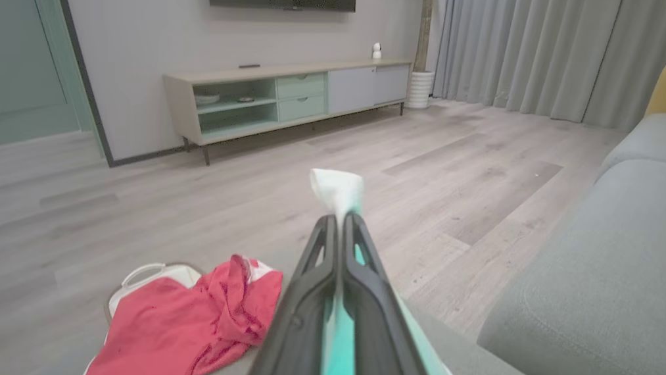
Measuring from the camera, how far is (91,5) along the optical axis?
1655 mm

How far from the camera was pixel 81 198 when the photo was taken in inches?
64.18

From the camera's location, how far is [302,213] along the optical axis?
1503mm

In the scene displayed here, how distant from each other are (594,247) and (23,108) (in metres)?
3.332

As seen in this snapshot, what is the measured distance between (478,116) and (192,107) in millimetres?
2581

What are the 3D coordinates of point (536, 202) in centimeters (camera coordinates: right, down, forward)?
(101.6, 7.4, 159.3)

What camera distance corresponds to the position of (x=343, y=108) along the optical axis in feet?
8.511

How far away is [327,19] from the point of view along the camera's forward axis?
2.658 metres

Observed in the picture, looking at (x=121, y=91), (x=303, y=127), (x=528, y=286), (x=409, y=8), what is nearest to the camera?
(x=528, y=286)

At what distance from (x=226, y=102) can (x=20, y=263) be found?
50.91 inches

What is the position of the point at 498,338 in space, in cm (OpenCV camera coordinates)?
(30.1, 27.5, 57.2)

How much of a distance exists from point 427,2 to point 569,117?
5.746 feet

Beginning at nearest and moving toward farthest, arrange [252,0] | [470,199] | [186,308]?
1. [186,308]
2. [470,199]
3. [252,0]

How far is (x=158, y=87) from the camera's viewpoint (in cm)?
199.9

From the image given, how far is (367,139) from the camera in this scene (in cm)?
248.2

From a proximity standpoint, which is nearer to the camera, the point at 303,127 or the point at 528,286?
the point at 528,286

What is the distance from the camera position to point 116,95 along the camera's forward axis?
73.26 inches

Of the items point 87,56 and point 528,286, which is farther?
point 87,56

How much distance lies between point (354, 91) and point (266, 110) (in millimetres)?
746

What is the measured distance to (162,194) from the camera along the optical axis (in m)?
1.676

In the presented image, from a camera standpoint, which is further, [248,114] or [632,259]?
[248,114]

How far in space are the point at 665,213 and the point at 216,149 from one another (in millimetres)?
2241

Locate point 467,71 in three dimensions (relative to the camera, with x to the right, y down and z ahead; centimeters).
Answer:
(152.1, -131.6, 369.1)
